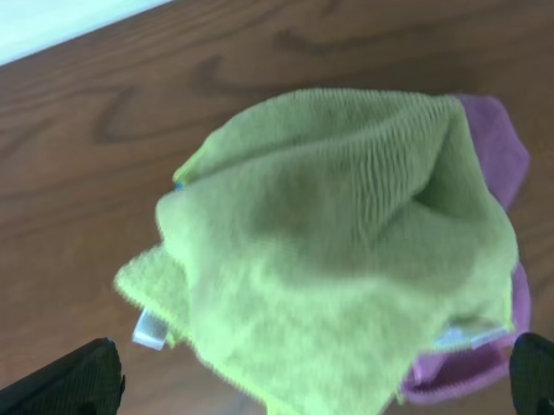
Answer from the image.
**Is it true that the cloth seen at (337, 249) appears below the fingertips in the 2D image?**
No.

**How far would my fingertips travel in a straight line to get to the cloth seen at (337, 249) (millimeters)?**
I estimate 73 mm.

